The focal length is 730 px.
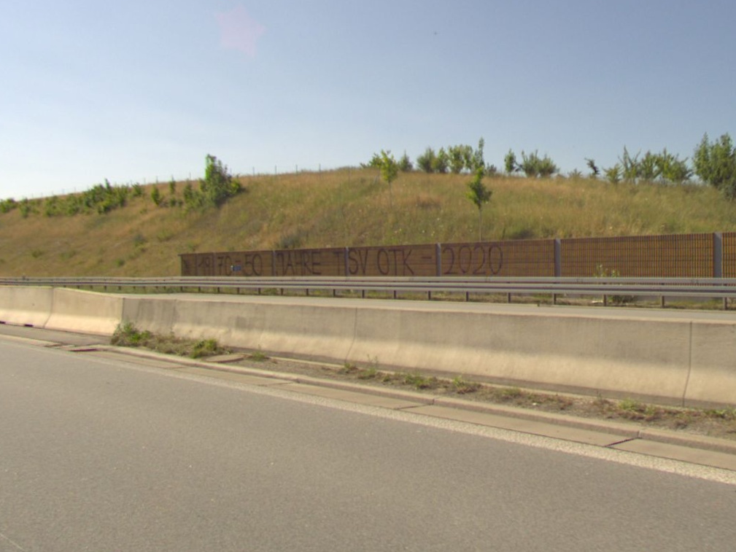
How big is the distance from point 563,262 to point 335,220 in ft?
85.6

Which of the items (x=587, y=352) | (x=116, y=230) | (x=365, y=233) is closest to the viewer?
(x=587, y=352)

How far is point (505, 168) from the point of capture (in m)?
55.8

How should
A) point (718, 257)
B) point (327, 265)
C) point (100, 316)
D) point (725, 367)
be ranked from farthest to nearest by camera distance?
point (327, 265) → point (718, 257) → point (100, 316) → point (725, 367)

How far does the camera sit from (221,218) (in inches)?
2530

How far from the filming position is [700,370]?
264 inches

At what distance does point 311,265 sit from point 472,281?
1204cm

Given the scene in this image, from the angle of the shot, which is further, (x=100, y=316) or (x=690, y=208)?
(x=690, y=208)

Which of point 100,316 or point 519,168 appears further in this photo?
point 519,168

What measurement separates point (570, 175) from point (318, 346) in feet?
169

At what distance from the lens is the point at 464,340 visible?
29.3ft

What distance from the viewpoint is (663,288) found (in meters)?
20.7

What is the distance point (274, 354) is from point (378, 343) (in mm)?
2280

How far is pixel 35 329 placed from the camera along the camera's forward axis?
759 inches

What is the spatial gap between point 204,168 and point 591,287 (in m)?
54.3

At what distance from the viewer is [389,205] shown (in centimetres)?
4761

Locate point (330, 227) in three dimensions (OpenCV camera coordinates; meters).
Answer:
(-2.37, -3.15, 49.13)

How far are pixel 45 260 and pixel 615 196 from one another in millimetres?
61057

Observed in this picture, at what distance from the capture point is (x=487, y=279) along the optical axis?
2622cm

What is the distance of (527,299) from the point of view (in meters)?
26.2

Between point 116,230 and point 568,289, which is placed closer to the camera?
point 568,289

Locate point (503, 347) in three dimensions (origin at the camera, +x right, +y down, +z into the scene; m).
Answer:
(1.60, 0.82, 8.44)

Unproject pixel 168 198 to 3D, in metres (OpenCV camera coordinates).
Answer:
(-20.64, -8.00, 80.55)
